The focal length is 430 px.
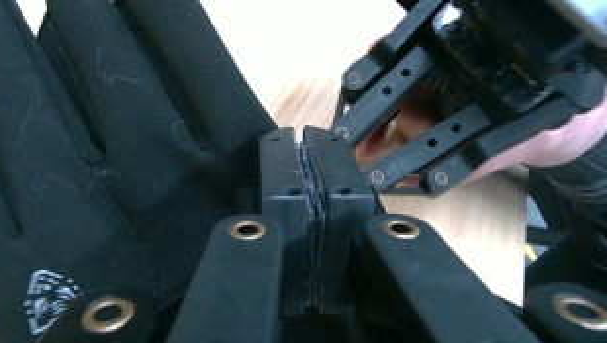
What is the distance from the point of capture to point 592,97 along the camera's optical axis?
15.2 centimetres

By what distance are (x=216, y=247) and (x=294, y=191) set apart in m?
0.02

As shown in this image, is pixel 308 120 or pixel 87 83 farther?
pixel 308 120

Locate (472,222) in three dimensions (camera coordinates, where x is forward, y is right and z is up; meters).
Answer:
(0.267, 0.103, -0.031)

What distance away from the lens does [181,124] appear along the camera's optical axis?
18.3 centimetres

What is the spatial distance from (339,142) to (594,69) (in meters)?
0.10

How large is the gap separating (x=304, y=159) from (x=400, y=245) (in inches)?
1.44

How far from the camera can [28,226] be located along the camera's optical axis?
15.0 centimetres

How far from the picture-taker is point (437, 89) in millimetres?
178

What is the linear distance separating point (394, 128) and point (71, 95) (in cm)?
14.6

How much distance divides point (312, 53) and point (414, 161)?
13.4 centimetres

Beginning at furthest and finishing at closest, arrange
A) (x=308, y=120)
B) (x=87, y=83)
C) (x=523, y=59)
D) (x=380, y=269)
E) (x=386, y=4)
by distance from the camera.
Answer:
1. (x=386, y=4)
2. (x=308, y=120)
3. (x=87, y=83)
4. (x=523, y=59)
5. (x=380, y=269)

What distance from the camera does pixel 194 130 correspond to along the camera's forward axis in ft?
0.61

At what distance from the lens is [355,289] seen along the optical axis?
8.6 cm

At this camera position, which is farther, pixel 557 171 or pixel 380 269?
pixel 557 171

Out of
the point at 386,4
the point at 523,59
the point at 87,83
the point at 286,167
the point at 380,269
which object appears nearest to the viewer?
the point at 380,269

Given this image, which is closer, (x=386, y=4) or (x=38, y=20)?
(x=38, y=20)

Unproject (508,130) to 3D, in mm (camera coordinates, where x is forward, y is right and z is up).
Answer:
(153, 71, 14)

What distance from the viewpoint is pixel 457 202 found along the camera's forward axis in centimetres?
26.7

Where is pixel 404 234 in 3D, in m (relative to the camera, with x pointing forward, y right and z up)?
(0.077, 0.018, -0.011)

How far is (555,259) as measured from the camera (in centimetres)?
37.7

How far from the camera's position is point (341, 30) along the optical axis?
0.975ft

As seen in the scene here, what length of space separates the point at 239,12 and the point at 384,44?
118 millimetres
